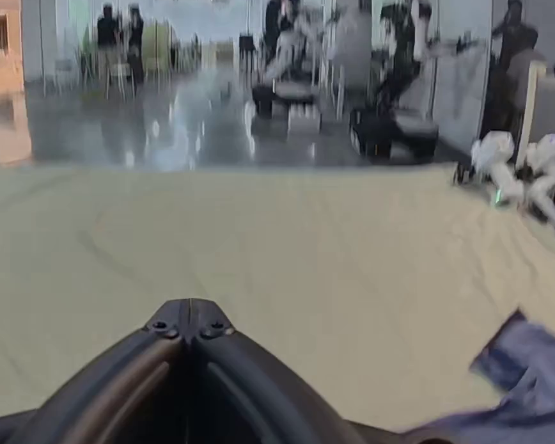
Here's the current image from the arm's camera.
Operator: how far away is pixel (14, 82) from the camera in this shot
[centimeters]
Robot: That's 530.2cm.
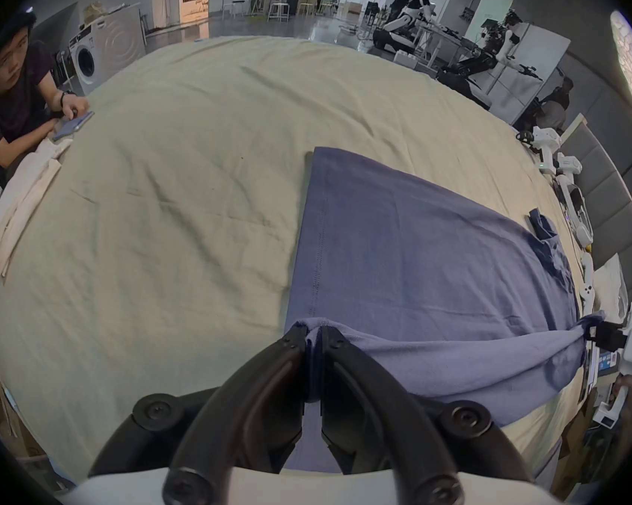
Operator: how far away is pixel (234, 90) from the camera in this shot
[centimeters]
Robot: That's 26.4cm.
